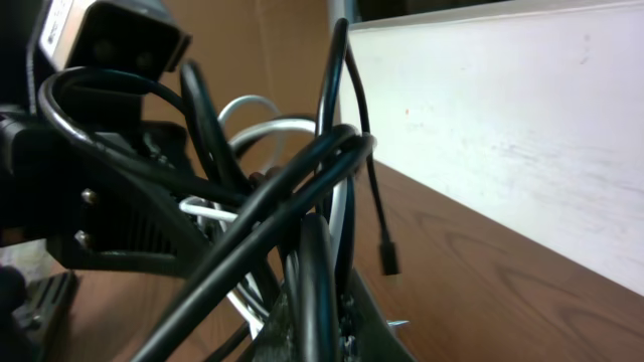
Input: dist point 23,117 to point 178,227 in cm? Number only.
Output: 8.2
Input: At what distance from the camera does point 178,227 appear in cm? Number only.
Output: 13.1
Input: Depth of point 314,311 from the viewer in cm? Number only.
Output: 6.5
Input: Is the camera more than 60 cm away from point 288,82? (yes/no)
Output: Yes.
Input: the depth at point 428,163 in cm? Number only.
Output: 75.8
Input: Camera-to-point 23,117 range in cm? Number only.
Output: 13.6
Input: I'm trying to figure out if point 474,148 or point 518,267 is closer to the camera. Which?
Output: point 518,267
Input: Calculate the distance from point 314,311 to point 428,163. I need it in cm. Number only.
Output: 74.2
